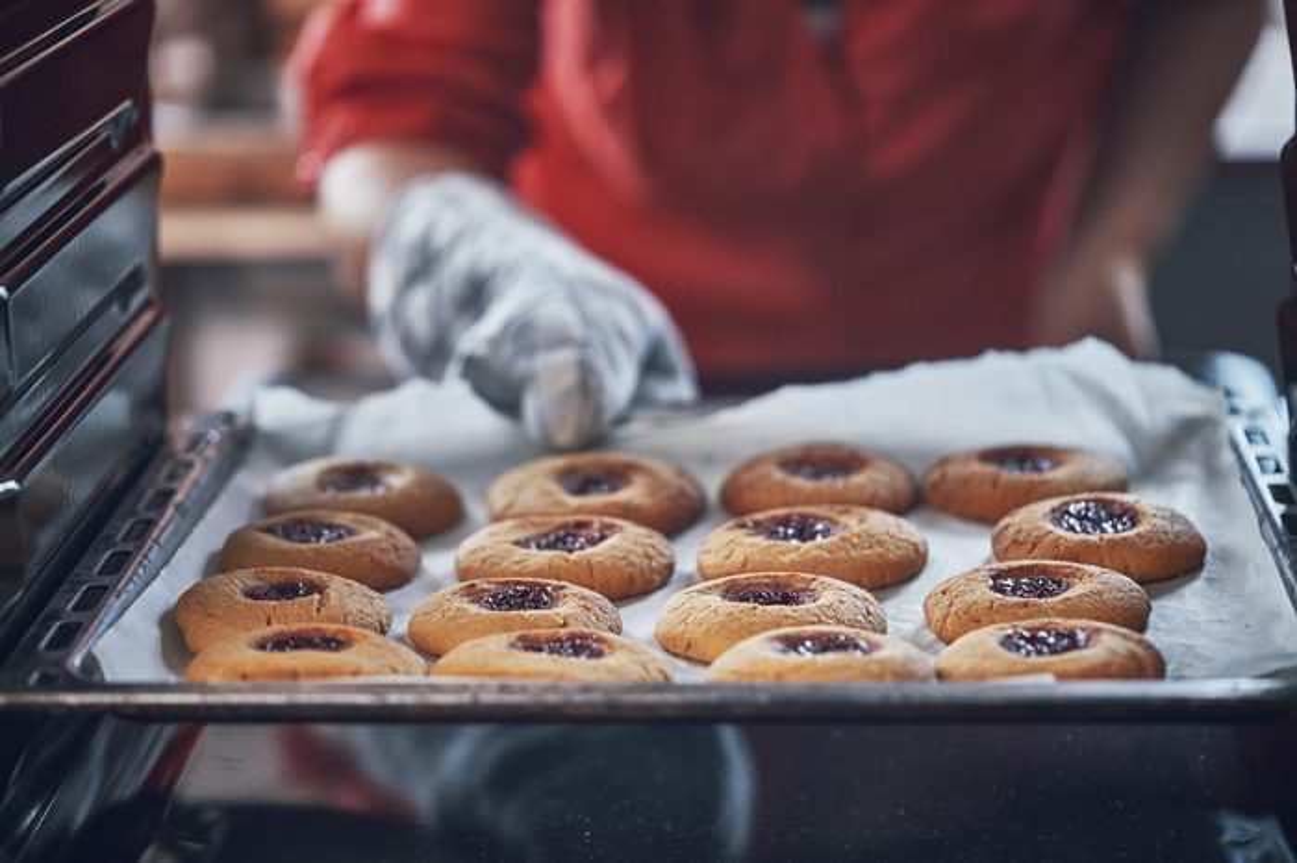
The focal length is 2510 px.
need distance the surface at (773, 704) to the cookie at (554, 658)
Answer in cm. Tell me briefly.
Approximately 11.3 cm.
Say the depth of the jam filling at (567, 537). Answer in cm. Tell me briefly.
Roughly 100.4 cm.
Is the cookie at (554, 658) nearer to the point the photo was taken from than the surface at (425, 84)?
yes
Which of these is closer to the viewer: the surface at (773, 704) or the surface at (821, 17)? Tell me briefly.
The surface at (773, 704) is closer.
